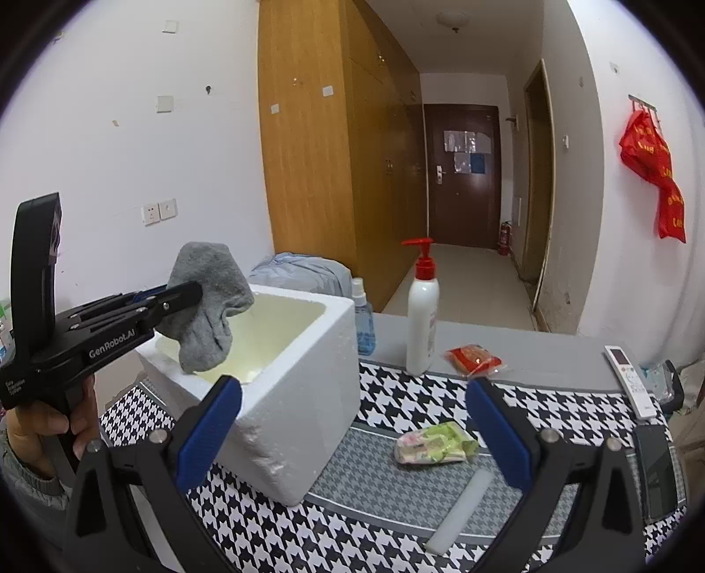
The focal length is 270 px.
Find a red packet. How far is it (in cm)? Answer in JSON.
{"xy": [474, 358], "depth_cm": 37.0}
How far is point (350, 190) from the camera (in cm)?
133.0
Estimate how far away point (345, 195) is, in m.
1.354
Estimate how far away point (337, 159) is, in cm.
127.5
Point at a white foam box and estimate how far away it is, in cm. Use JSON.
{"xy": [304, 397], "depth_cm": 20.3}
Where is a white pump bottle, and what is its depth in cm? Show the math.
Pixel: (422, 326)
Edges: (407, 306), (438, 306)
Size in pixels = 438 - 407 = 31 px
True size ~ 4.2 cm
Depth = focal length * true size / size in pixels = 270 * 4.2 / 31 = 36.6 cm
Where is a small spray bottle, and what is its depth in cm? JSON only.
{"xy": [362, 320], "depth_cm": 42.1}
